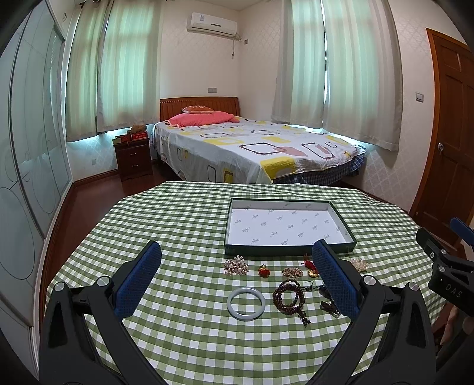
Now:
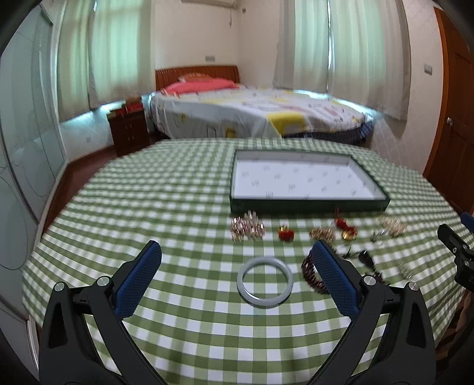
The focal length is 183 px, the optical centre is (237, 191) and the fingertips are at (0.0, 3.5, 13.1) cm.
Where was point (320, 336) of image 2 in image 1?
[281, 342]
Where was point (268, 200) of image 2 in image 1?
[253, 246]
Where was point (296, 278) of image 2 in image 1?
[267, 303]
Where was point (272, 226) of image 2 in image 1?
[254, 266]
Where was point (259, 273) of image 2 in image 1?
[242, 298]
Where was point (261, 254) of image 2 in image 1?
[245, 285]
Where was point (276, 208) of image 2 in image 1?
[259, 252]
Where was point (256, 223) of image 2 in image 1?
[242, 264]
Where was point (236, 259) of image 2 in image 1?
[227, 288]
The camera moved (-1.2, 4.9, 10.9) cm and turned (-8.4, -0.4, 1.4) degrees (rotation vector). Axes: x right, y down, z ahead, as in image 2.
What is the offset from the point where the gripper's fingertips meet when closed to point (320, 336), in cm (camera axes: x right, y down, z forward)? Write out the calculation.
Same point in image 1: (281, 342)
Lens distortion: too large to triangulate
Depth by eye: about 13.7 cm
Right of the camera: about 9.2 cm
Down from the camera: about 16.1 cm
From the fingertips = (right, down, depth) - fingertips = (9.2, 16.1, 13.7) - (0.0, 3.5, 13.1) = (9.2, 12.6, 0.6) cm
Would the fingertips close on that exact spot? no
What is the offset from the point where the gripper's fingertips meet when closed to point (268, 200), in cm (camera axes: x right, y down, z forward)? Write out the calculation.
Same point in image 1: (253, 246)
Lens distortion: too large to triangulate
Depth by eye: about 28.9 cm
Right of the camera = (x - centre x) * depth / focal length = (268 - 237) * 28.9 / 183 = 4.9 cm
Down from the camera = (y - centre y) * depth / focal length = (200 - 191) * 28.9 / 183 = 1.4 cm
From the fingertips = (right, down, depth) - fingertips = (4.9, 1.4, 28.9) - (0.0, 3.5, 13.1) = (4.9, -2.1, 15.8) cm
Would the fingertips close on that exact spot? no
